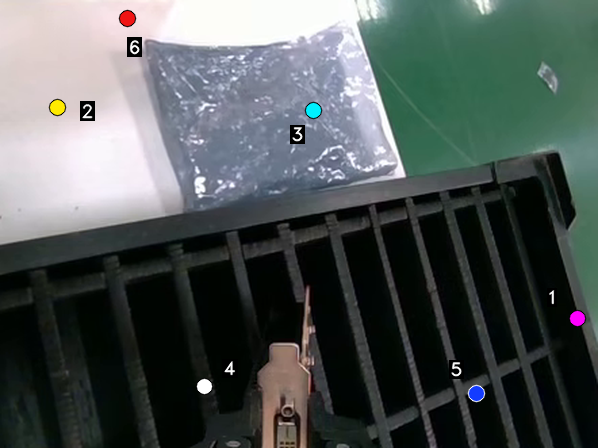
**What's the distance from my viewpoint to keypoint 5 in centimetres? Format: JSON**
{"value_cm": 43.3}

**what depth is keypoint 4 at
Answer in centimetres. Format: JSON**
{"value_cm": 32.2}

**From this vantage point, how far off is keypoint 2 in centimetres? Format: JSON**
{"value_cm": 41.1}

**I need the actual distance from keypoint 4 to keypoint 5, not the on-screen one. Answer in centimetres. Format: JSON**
{"value_cm": 22.9}

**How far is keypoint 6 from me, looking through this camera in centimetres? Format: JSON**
{"value_cm": 45.8}

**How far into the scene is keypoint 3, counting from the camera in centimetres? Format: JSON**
{"value_cm": 51.8}

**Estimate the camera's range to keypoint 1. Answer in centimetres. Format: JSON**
{"value_cm": 46.4}

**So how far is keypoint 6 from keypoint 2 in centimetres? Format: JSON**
{"value_cm": 11.0}

